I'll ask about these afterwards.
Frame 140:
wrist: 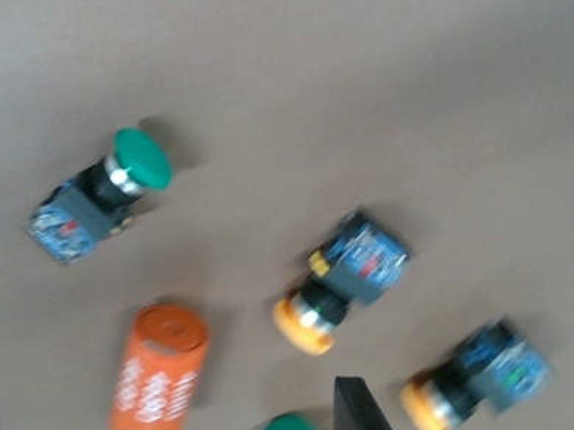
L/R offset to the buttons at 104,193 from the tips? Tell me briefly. Roughly 42 mm left for the buttons at 104,193.
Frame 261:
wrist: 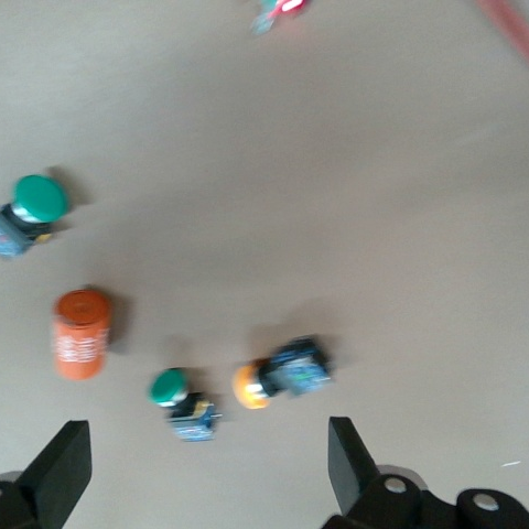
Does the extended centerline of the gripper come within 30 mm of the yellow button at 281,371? no
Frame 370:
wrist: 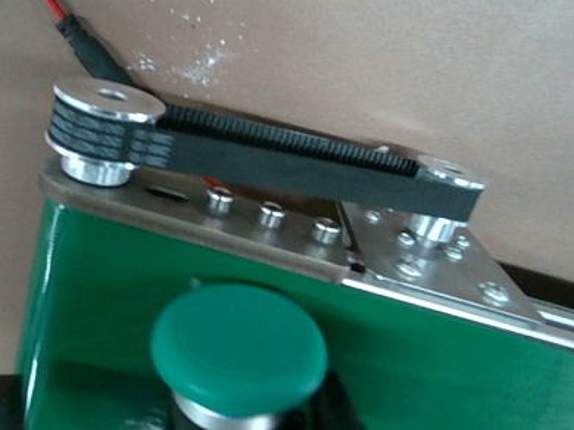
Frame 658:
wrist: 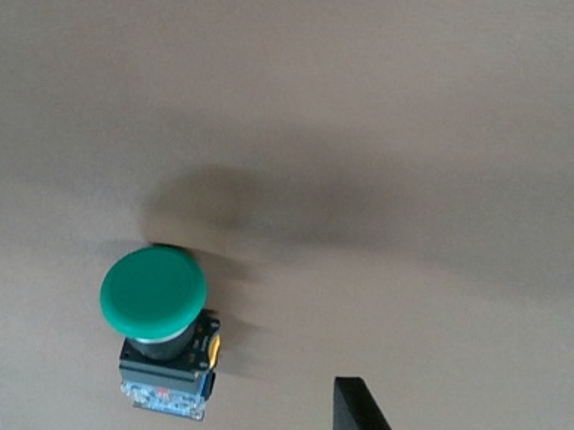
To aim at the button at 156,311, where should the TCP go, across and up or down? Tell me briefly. Move 7 mm left and 12 mm up to align with the button at 156,311.
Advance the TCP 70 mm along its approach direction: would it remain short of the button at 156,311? no
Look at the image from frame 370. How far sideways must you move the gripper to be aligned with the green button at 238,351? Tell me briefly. I'd say 18 mm right.
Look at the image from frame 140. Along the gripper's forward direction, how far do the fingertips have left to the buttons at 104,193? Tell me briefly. Around 137 mm forward.
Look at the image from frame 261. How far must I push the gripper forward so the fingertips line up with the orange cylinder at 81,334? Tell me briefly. 201 mm along the approach axis.
